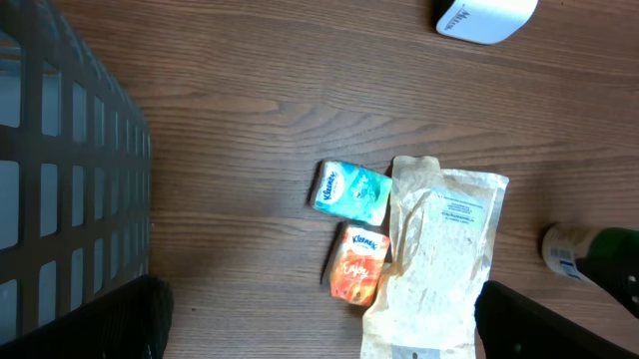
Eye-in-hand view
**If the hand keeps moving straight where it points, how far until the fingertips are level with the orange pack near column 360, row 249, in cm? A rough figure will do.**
20

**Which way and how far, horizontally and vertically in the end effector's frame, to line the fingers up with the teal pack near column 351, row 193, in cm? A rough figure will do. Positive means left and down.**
(-3, 8)

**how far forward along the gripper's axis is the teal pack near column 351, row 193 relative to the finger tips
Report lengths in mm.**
218

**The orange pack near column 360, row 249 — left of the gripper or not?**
no

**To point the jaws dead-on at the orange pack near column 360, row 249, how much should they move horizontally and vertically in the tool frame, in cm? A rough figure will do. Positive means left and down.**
(-4, 14)

